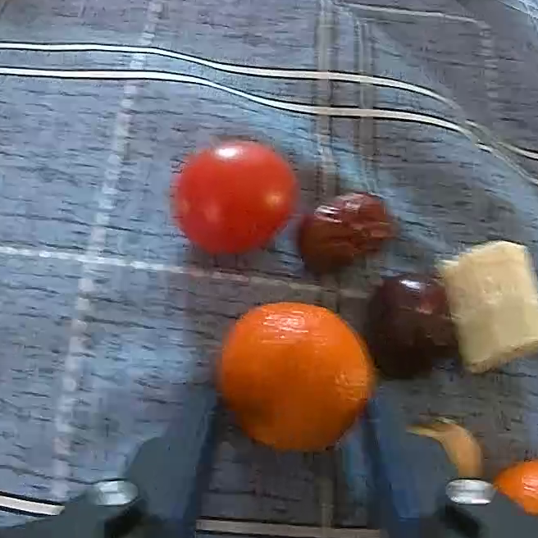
The true width of the tomato at (x=234, y=193) is 0.034 m.
The camera is separated from the tomato at (x=234, y=193) by 0.130 m.
